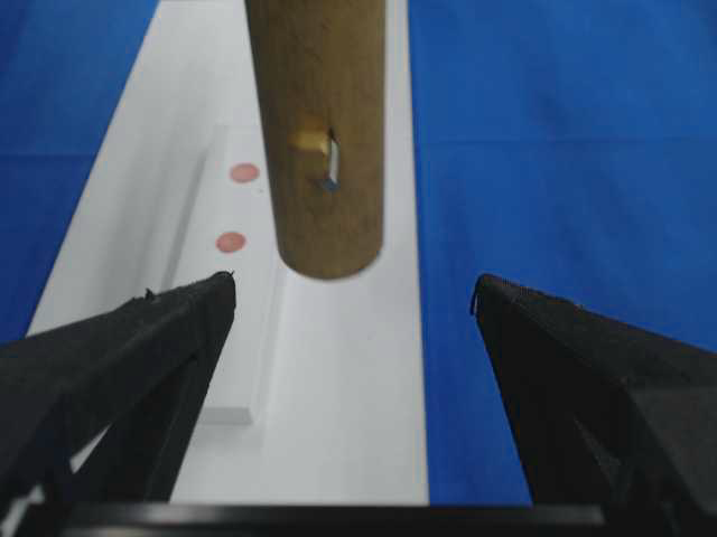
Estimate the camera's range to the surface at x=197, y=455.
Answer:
13.8in from the camera.
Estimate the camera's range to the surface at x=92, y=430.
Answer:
3.9in from the camera.
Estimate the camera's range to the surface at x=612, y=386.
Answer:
3.7in from the camera.
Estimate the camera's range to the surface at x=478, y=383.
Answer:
14.8in from the camera.
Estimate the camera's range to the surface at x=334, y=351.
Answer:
15.2in from the camera.
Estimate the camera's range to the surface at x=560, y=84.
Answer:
21.5in from the camera.
